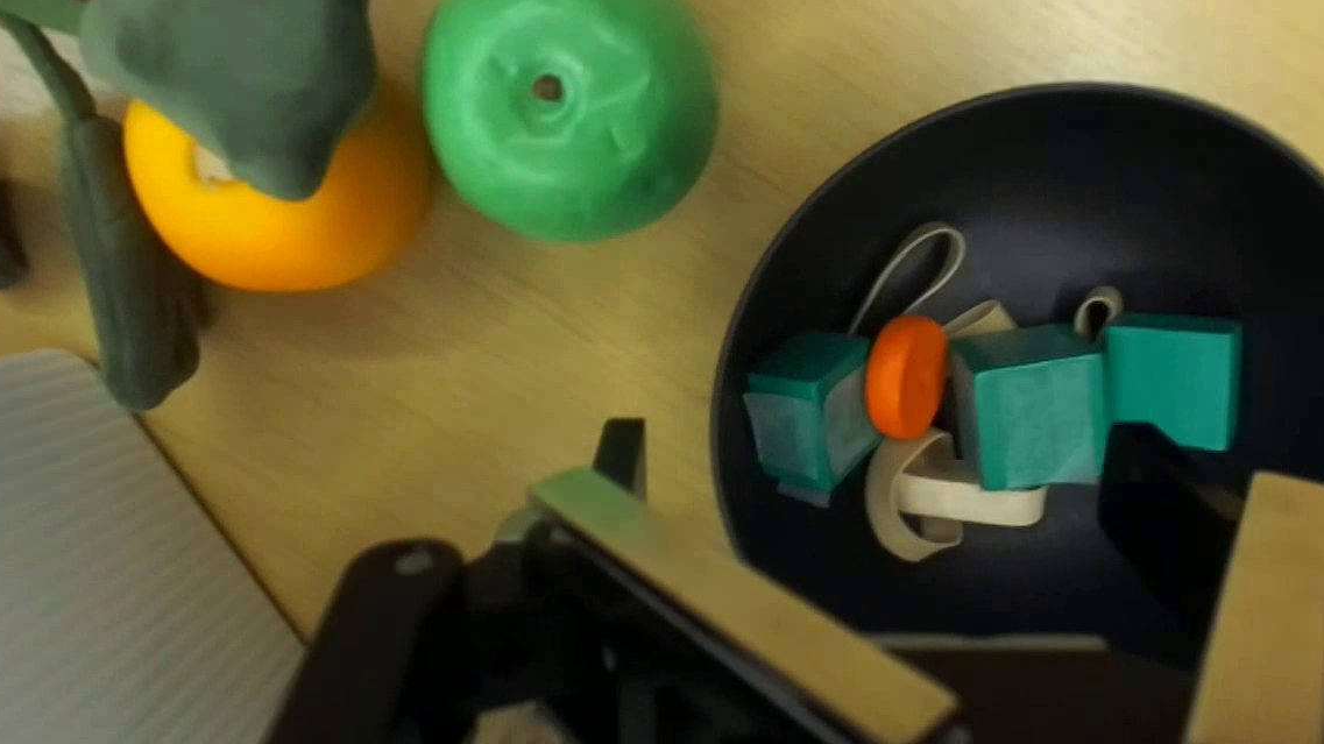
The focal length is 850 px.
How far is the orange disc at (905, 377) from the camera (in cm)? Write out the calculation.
Real size ≈ 3.7 cm
Endpoints: (892, 438), (920, 316)
Size in pixels = √((920 − 892)² + (438 − 316)²) = 125 px
Depth = focal length × real size / size in pixels = 850 × 3.7 / 125 = 25.2 cm
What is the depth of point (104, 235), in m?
0.226
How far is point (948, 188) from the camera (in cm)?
24.9
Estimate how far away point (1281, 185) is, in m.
0.209
